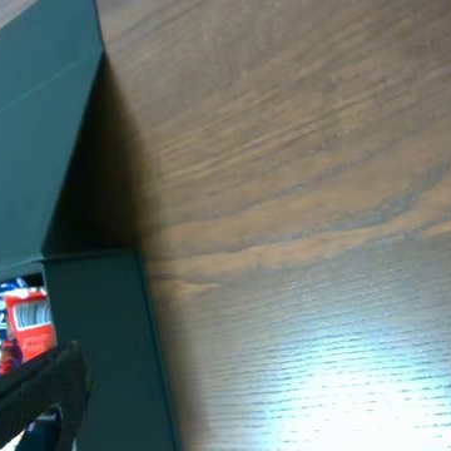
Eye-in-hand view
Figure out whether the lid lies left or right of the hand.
left

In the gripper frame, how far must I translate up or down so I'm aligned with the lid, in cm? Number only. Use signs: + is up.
4.7

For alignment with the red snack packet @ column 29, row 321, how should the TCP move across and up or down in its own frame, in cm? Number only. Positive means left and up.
[19.0, -12.4]

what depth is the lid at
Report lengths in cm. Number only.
37.2

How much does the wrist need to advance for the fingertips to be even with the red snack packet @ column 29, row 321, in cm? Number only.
17.5

